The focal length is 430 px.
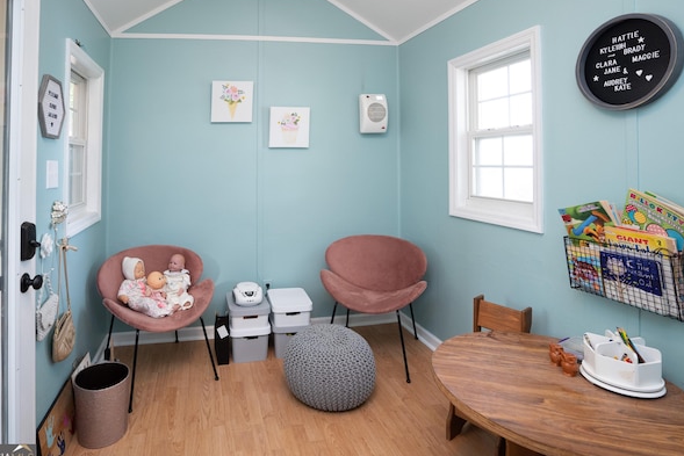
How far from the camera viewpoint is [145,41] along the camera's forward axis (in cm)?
322

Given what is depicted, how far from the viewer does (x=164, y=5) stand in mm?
3235

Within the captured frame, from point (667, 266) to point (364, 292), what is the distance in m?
1.89

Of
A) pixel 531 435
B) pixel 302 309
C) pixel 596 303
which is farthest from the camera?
pixel 302 309

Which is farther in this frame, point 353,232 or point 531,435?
point 353,232

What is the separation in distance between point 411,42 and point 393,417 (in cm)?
278

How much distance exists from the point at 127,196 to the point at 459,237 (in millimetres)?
2464

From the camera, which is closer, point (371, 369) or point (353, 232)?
point (371, 369)

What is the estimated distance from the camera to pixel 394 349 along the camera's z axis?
3290 mm

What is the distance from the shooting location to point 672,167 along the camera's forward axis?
5.46 feet

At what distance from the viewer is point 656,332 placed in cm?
175

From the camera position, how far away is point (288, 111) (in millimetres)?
3460

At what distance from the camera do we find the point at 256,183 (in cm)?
348

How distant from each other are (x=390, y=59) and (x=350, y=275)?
1878 mm

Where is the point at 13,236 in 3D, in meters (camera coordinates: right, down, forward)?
(-1.14, 0.03, 1.48)

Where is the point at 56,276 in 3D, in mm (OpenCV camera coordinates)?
(-1388, 236, 2088)

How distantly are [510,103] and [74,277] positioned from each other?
2.77 metres

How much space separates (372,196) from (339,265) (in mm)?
743

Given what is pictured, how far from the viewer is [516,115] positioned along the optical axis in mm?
2650

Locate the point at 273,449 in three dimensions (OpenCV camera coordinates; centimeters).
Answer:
(-33, 107, 210)

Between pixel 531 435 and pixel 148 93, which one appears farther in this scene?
pixel 148 93

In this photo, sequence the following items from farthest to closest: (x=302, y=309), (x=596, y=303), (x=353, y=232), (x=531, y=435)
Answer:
(x=353, y=232) > (x=302, y=309) > (x=596, y=303) > (x=531, y=435)

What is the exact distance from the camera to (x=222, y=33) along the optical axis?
3.36 meters
